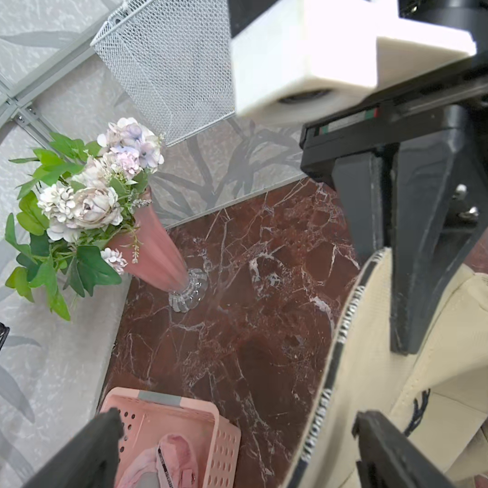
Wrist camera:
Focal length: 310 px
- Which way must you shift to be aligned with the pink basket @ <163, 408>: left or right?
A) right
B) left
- B)
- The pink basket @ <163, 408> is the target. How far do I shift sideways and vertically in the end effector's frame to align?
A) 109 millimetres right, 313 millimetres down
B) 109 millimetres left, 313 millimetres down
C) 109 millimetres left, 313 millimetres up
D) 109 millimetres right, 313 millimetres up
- B)
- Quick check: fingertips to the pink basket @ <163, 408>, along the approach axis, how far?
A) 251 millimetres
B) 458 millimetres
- A)
